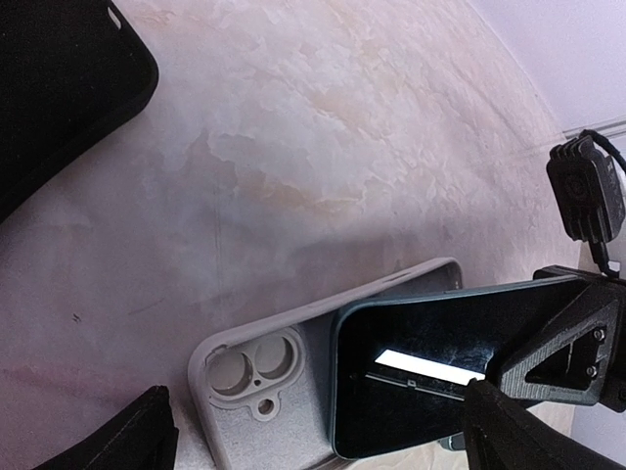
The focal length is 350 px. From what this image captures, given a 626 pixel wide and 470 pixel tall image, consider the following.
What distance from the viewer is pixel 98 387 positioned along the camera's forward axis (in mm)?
85

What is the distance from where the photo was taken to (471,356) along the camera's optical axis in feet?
0.424

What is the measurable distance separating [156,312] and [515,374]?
14.9cm

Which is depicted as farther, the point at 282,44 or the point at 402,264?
the point at 402,264

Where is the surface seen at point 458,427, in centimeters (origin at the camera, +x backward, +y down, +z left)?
(-13.2, 8.8, -6.6)

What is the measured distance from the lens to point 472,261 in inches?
8.64

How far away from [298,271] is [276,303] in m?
0.016

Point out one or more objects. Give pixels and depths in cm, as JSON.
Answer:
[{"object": "dark screen", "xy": [430, 343], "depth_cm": 12.5}, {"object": "black flat case", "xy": [59, 88], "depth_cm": 8.3}, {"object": "pale grey soft phone case", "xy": [303, 338], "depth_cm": 13.2}]

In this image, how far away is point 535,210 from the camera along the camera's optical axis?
0.327m

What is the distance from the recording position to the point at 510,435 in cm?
6.6

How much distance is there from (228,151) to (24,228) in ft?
0.253

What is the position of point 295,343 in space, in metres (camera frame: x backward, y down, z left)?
(-0.130, 0.042, 0.007)

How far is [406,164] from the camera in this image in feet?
0.614

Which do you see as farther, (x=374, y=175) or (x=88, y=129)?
(x=374, y=175)

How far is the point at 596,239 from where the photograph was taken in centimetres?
14.0

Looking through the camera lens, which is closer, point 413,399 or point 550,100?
point 413,399

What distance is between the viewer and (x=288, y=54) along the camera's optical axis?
147mm

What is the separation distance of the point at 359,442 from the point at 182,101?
0.150m
